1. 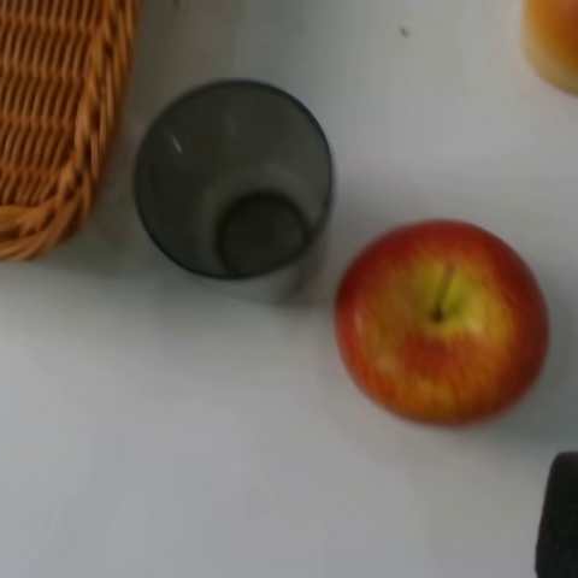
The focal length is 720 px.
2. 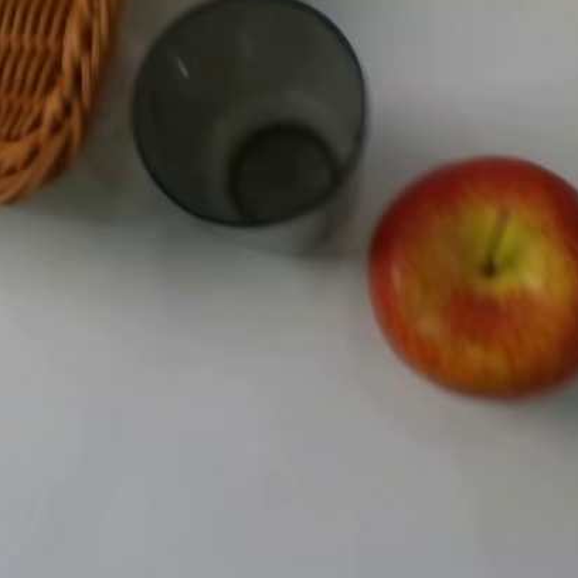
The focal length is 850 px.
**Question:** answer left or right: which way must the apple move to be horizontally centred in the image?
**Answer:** left

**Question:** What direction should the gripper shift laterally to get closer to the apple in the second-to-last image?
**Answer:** right

